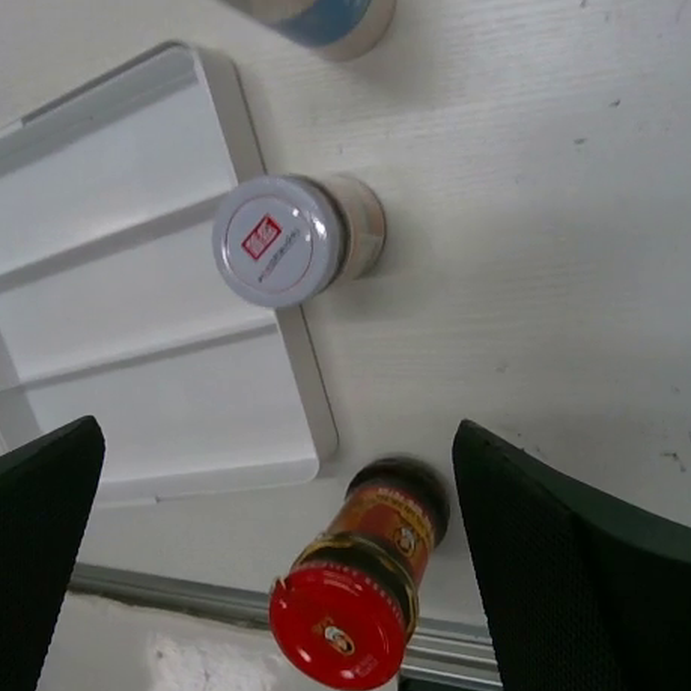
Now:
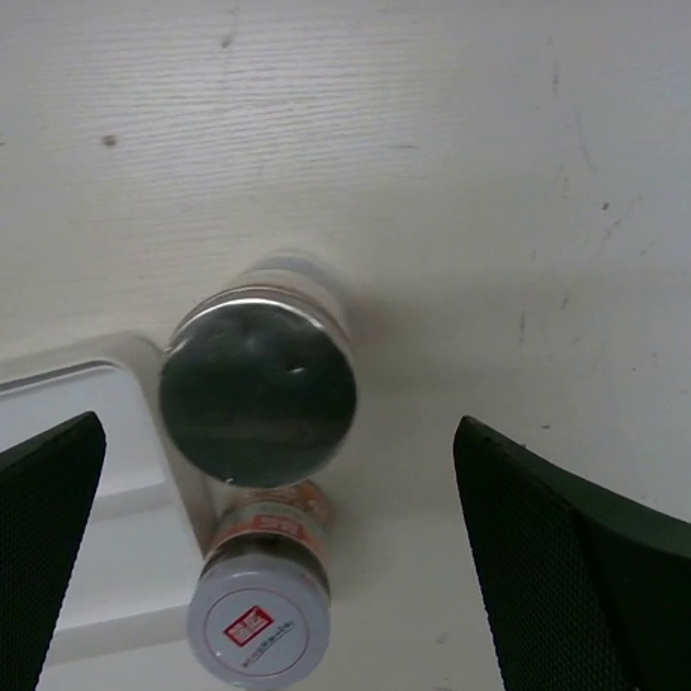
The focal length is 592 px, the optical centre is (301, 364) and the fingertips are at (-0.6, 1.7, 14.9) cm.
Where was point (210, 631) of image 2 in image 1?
[230, 245]
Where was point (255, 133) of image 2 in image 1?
out of view
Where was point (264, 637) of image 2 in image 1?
[275, 249]
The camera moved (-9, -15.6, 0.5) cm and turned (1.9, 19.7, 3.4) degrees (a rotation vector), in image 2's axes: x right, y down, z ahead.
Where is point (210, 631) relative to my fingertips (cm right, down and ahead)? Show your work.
In image 1: (230, 245)
Lens distortion: small
Corrected for the turn = (230, 245) rotated by (-1.9, -19.7, -3.4) degrees = (-1, 265)
Shift in y = 265 − 631 = -366 px
Pixels from centre = 265 − 364 = -99 px
Depth = (focal length × move down − pixels from centre × move ahead) ÷ shift = (592 × (-15.6) − (-99) × 0.5) ÷ (-366) = (-9235.2 − (-49.5)) ÷ (-366) = -9185.7 ÷ (-366) = 25.1 cm
Right of the camera = (x − centre x) × depth ÷ focal length = (210 − 301) × 25.1 ÷ 592 = -3.9 cm
Down from the camera = (y − centre y) × depth ÷ focal length = (631 − 364) × 25.1 ÷ 592 = 11.3 cm
From the fingertips = (right, down, depth) − fingertips = (-3.9, 11.3, 25.1) − (-0.6, 1.7, 14.9) = (-3.3, 9.6, 10.2) cm
Between the fingers? no
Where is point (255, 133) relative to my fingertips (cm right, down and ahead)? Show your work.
In image 1: out of view, so can't triangulate
Depth ≈ 28.5 cm
Right of the camera = (x − centre x) × depth ÷ focal length = (255 − 301) × 28.5 ÷ 592 = -2.2 cm
Down from the camera = (y − centre y) × depth ÷ focal length = (133 − 364) × 28.5 ÷ 592 = -11.1 cm
From the fingertips = (right, down, depth) − fingertips = (-2.2, -11.1, 28.5) − (-0.6, 1.7, 14.9) = (-1.6, -12.8, 13.6) cm
Between the fingers? no
